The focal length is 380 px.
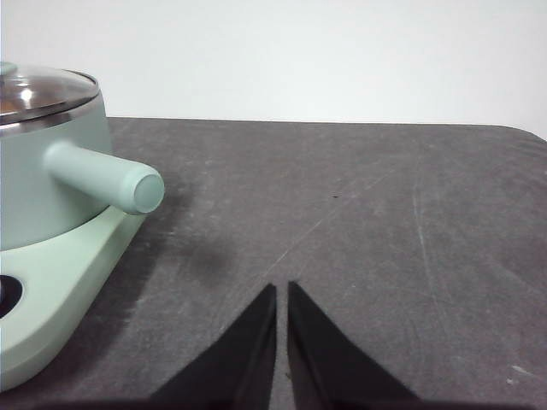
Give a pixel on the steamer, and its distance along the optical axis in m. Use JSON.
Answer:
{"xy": [43, 187], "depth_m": 0.264}

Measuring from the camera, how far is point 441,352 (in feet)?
0.881

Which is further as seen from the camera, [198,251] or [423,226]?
[423,226]

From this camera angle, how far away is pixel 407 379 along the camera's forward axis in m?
0.249

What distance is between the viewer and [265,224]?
15.98 inches

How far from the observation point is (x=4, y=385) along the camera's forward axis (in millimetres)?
208

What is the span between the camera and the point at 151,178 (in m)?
0.234

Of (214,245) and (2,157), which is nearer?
(2,157)

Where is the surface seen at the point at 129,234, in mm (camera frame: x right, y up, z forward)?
(-126, -26, 322)

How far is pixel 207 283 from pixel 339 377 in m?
0.265

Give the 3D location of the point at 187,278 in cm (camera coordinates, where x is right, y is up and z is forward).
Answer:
(-7.9, -6.4, 32.8)

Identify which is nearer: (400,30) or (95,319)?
(95,319)

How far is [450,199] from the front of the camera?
0.463 metres

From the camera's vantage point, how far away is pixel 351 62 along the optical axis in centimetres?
66.2

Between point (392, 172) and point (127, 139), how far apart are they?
0.408 meters

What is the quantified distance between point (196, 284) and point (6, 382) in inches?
5.60

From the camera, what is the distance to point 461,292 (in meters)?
0.322

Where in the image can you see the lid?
(43, 90)

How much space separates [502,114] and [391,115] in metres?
0.201
